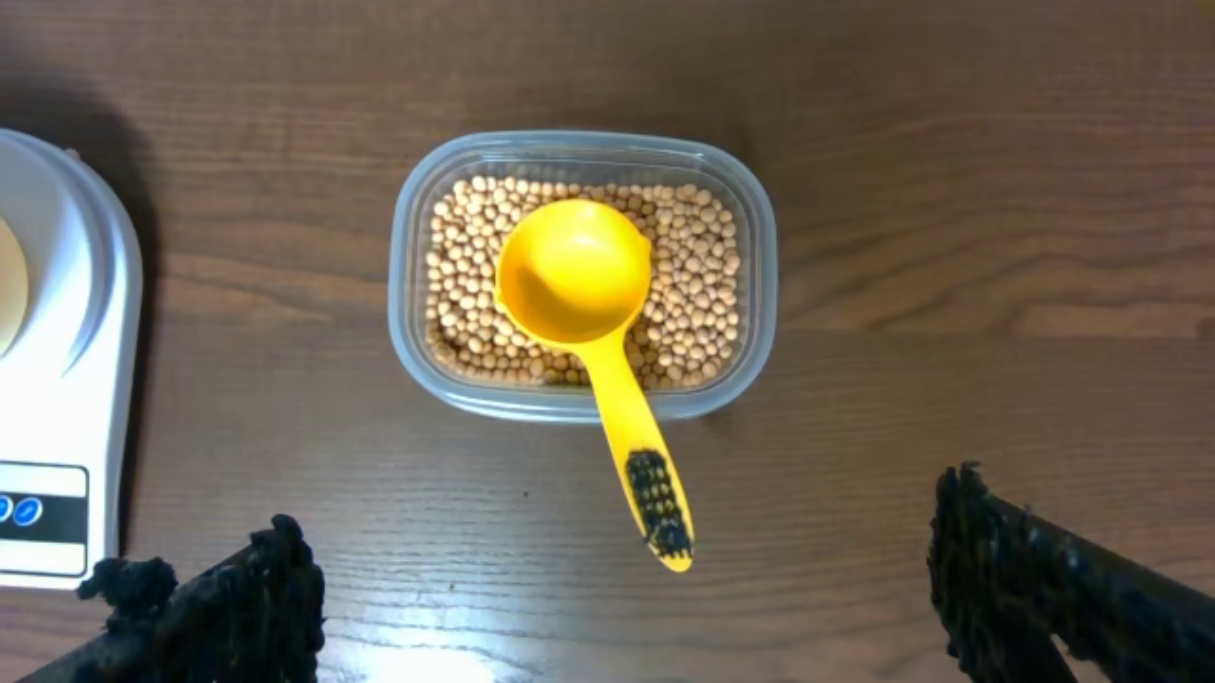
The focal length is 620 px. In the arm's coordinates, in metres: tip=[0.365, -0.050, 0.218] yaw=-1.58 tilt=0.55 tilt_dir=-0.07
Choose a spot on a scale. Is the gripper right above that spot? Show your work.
Scale: pixel (76, 382)
Going straight down, the gripper lands at: (586, 457)
Gap right in the image ≈ -0.248 m
Gap up in the image ≈ 0.036 m
Image right, in the arm's axes = (cos(yaw), sin(yaw)) = (cos(-1.58), sin(-1.58)) = (-0.009, -1.000)
Image up, in the arm's axes = (-sin(yaw), cos(yaw)) = (1.000, -0.009)
Move = gap right × image right + gap up × image up = -0.248 × (-0.009, -1.000) + 0.036 × (1.000, -0.009) = (0.038, 0.248) m
New position = tip + move = (0.365, -0.050) + (0.038, 0.248) = (0.403, 0.198) m
Distance to move = √(0.038² + 0.248²) = 0.251 m
Lined up (within 0.02 m)? 0.251 ≥ 0.02, so no
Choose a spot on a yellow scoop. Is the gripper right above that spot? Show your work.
Yellow scoop: pixel (574, 270)
Going straight down, the gripper lands at: (586, 457)
Gap right in the image ≈ -0.007 m
Gap up in the image ≈ 0.085 m
Image right, in the arm's axes = (cos(yaw), sin(yaw)) = (cos(-1.58), sin(-1.58)) = (-0.009, -1.000)
Image up, in the arm's axes = (-sin(yaw), cos(yaw)) = (1.000, -0.009)
Move = gap right × image right + gap up × image up = -0.007 × (-0.009, -1.000) + 0.085 × (1.000, -0.009) = (0.085, 0.006) m
New position = tip + move = (0.365, -0.050) + (0.085, 0.006) = (0.450, -0.044) m
Distance to move = √(0.085² + 0.006²) = 0.085 m
Lined up (within 0.02 m)? 0.085 ≥ 0.02, so no
